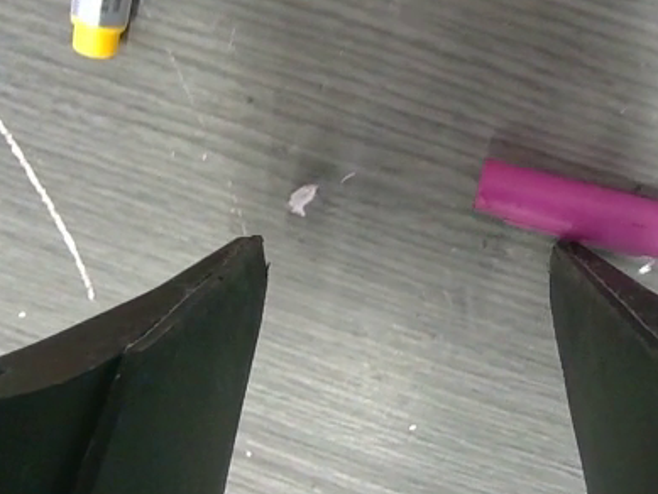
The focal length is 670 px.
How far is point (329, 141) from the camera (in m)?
0.15
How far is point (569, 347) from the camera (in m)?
0.13
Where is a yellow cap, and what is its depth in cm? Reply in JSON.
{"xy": [95, 41], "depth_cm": 13.7}
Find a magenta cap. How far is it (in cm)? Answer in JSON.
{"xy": [565, 208], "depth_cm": 13.9}
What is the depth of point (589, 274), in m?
0.12
